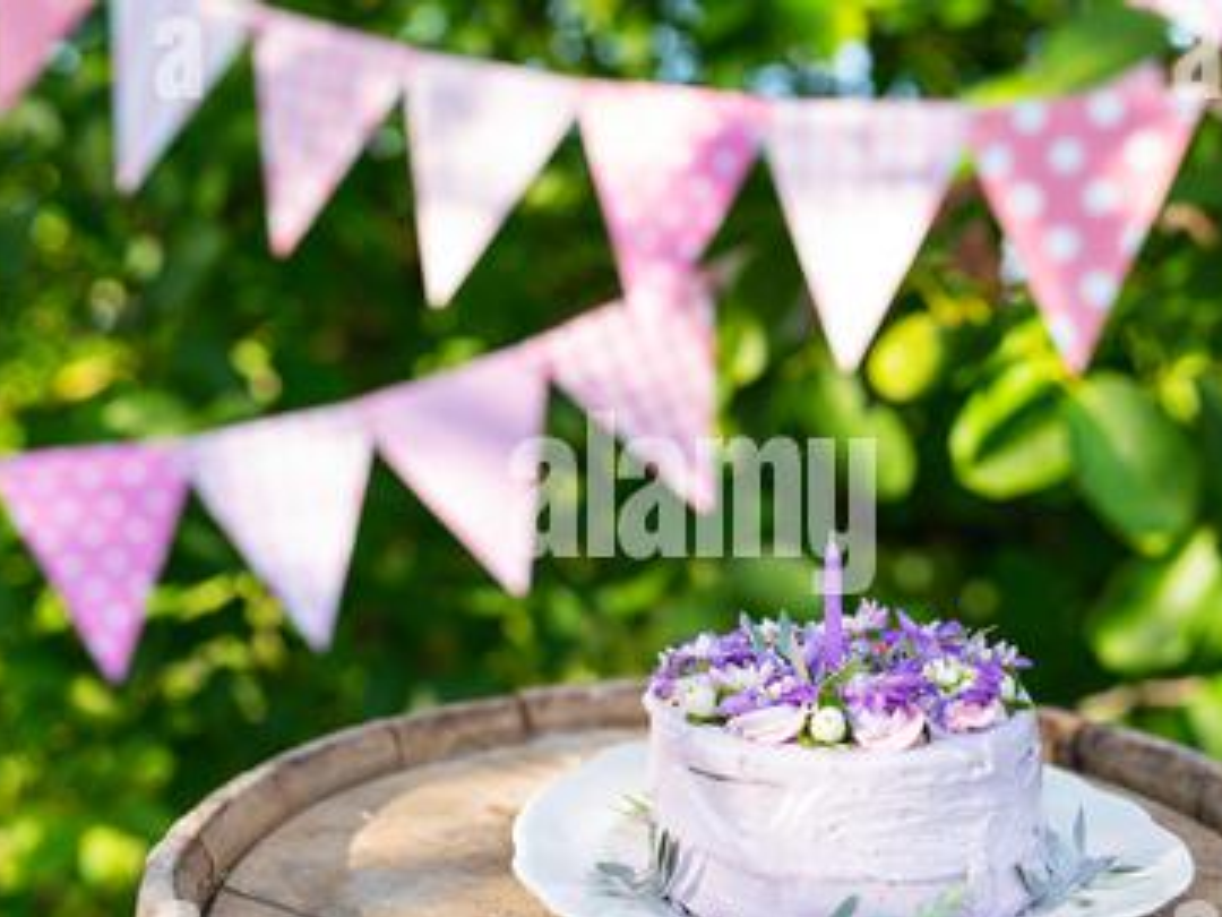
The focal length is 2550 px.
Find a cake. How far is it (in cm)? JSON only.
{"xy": [846, 779], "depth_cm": 104.7}
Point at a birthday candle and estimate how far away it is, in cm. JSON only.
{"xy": [833, 606], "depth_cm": 109.7}
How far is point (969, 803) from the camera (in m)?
1.06
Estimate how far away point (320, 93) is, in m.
1.46
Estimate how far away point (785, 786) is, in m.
1.05
